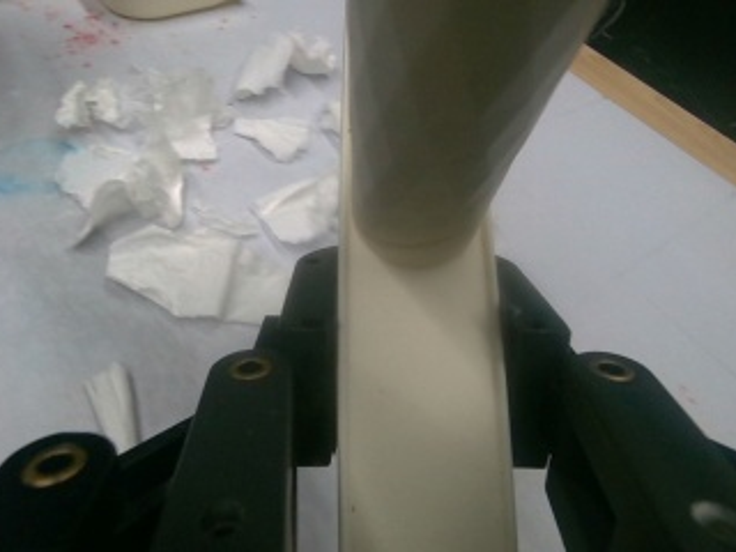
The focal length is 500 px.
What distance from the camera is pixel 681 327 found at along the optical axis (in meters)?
0.267

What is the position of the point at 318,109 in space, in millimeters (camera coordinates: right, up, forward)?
(-33, 110, 330)

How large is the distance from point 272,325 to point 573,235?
10.05 inches

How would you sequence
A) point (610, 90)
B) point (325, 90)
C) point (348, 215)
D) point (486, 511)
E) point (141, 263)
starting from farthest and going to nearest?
point (610, 90), point (325, 90), point (141, 263), point (348, 215), point (486, 511)

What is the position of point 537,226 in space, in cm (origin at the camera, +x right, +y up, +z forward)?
(10.0, 2.9, 29.6)

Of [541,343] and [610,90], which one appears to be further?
[610,90]

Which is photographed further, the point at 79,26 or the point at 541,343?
the point at 79,26

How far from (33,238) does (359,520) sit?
232 millimetres

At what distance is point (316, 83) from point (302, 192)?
4.34 inches

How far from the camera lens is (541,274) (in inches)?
10.75

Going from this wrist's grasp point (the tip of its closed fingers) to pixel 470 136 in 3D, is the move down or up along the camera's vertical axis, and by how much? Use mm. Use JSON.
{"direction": "up", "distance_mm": 25}

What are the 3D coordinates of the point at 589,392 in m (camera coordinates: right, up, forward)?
(0.030, -0.016, 0.067)

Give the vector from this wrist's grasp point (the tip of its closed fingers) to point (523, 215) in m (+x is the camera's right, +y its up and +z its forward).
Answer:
(0.086, 0.043, 0.187)

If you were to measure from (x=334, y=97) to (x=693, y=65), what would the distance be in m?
1.657

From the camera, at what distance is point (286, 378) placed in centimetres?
7.0

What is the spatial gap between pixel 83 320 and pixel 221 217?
83 millimetres

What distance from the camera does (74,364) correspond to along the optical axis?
0.201m

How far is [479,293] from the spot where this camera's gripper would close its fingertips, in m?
0.026

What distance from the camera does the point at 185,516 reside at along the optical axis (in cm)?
4.8

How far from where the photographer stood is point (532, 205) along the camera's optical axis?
1.004 feet

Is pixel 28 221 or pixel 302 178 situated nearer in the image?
pixel 28 221

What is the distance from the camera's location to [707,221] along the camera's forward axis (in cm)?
32.5

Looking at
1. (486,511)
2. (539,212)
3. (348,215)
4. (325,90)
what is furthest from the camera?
(325,90)

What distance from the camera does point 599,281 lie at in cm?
27.7

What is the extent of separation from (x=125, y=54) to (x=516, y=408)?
1.173 ft

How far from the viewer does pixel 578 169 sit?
0.337 metres

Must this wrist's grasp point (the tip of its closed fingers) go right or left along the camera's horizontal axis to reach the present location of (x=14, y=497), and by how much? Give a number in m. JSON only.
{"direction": "left", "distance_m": 0.045}
